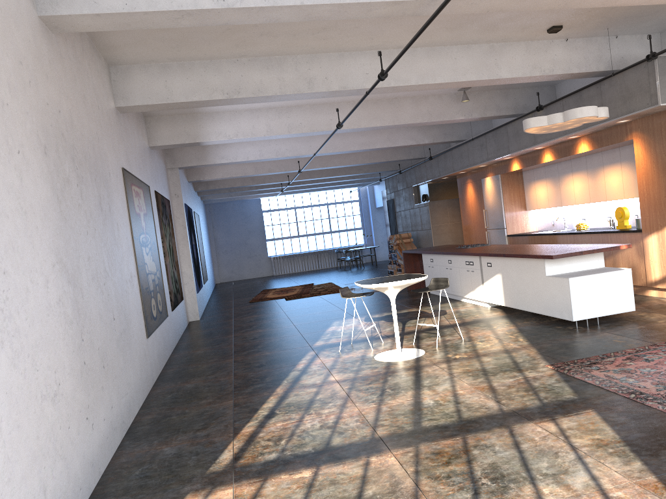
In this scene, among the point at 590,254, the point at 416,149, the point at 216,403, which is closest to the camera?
the point at 216,403

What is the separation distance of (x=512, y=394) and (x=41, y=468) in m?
3.60

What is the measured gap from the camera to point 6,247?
310 cm

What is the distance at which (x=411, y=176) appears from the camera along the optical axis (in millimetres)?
17836

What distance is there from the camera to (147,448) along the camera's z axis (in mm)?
4795

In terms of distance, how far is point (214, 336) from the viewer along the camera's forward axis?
10353mm

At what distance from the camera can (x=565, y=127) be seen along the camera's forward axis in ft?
26.7

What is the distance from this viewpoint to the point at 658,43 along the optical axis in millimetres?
8698

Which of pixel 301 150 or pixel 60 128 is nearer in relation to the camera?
pixel 60 128

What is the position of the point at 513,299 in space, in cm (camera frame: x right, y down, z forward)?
(237, 56, 875)

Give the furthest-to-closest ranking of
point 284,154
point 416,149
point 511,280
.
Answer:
point 416,149 > point 284,154 > point 511,280

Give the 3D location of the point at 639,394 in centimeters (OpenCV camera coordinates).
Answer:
(226, 106, 461)

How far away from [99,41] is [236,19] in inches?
91.0

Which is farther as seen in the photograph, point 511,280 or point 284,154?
point 284,154

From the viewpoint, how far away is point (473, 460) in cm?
377

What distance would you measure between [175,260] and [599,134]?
8344mm

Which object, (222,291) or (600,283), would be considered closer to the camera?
(600,283)

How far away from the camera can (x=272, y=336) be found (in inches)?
380

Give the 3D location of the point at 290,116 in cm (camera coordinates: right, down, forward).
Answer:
(-122, -264, 1045)

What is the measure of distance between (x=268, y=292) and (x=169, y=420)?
12.0 metres

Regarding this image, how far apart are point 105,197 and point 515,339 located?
4957mm

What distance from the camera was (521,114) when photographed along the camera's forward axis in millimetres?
11453

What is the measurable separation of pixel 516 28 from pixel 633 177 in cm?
366
